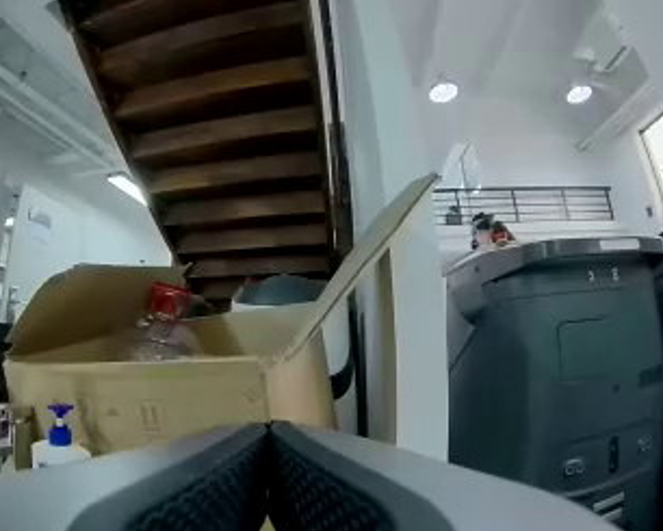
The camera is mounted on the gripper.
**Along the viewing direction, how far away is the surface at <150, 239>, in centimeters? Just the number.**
380.8

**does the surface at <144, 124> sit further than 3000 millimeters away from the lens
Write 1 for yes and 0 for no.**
0

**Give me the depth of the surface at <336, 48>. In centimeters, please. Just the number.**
173.3

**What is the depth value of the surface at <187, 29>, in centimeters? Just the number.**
133.0

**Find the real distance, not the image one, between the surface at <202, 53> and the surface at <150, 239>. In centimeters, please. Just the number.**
303.3

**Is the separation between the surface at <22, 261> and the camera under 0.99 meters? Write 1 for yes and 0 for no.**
0

